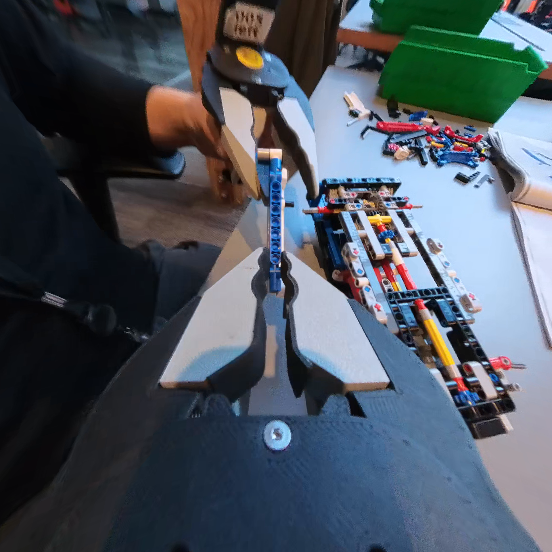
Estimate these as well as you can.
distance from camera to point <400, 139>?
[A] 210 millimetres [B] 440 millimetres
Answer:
[B] 440 millimetres
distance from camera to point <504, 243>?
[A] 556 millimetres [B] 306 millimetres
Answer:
[B] 306 millimetres
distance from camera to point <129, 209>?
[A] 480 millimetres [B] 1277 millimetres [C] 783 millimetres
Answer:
[B] 1277 millimetres
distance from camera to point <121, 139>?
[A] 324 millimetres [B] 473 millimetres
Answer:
[A] 324 millimetres
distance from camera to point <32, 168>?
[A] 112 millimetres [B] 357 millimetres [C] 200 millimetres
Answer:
[C] 200 millimetres
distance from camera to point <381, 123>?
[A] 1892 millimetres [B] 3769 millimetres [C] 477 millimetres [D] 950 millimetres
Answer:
[C] 477 millimetres
